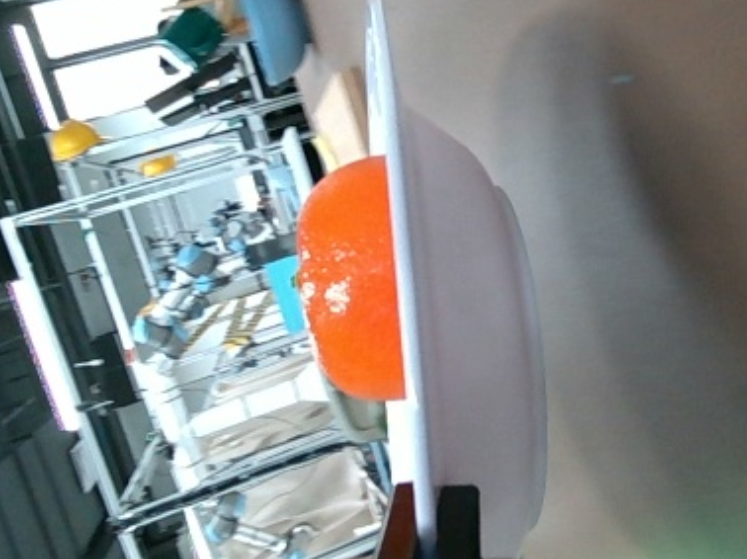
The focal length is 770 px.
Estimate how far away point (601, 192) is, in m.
0.264
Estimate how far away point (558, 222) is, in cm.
31.0
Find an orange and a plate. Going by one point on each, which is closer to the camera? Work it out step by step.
Orange: at (346, 301), depth ≈ 19.9 cm
Plate: at (463, 342), depth ≈ 16.5 cm
Comparison: 16.5 < 19.9
Answer: plate
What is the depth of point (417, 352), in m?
0.151
